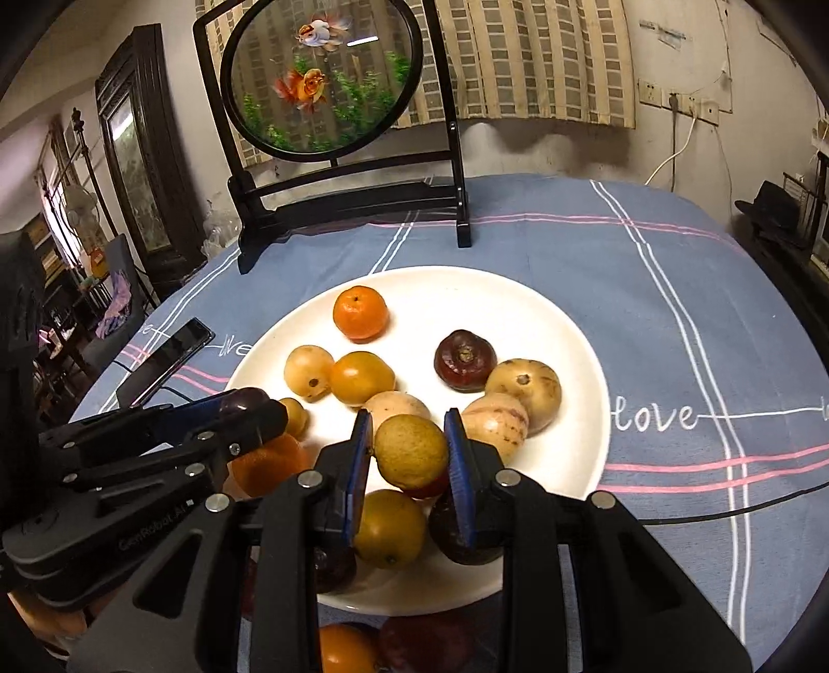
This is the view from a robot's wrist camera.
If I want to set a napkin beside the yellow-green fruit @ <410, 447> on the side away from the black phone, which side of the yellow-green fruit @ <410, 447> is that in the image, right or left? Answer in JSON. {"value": "right"}
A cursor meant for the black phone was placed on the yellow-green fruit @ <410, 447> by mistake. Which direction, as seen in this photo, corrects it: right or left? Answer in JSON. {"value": "left"}
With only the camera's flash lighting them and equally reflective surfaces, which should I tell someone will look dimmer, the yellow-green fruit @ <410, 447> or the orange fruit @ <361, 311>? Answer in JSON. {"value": "the orange fruit"}
